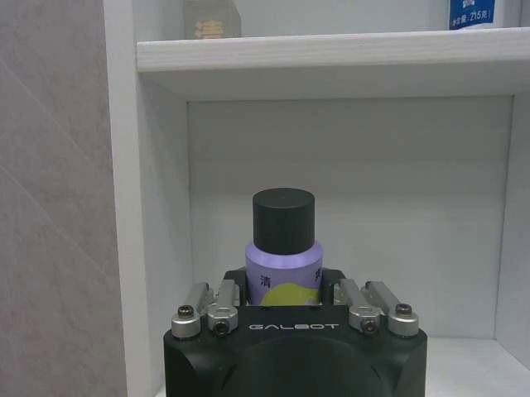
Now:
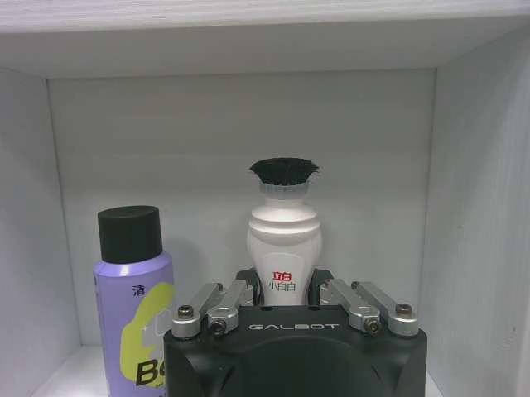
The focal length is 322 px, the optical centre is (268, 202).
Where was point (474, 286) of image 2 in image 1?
out of view
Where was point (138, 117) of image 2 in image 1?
[262, 132]
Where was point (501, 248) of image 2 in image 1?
out of view
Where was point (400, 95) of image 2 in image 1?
[481, 118]
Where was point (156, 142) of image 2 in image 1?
[275, 153]
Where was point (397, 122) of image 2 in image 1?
[478, 140]
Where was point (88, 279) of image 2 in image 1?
[205, 270]
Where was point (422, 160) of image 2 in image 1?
[499, 170]
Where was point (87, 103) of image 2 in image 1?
[219, 120]
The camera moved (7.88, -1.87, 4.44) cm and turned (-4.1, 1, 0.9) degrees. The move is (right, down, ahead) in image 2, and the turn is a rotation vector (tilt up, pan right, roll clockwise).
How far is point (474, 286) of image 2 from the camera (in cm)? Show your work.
In image 1: out of view, so can't triangulate
Depth ≈ 15.3 cm
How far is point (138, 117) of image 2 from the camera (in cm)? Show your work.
In image 1: (262, 132)
Lens distortion: small
With the camera's turn undone = (262, 132) rotated by (4.1, -1, -0.9) degrees = (255, 108)
Parallax in x = 255 − 138 = 117 px
Pixels from centre = 255 − 268 = -13 px
Depth = (focal length × move right − pixels from centre × move ahead) / parallax = (322 × 7.88 − (-13) × 4.44) / 117 = (2537.36 − (-57.72)) / 117 = 2595.08 / 117 = 22.2 cm
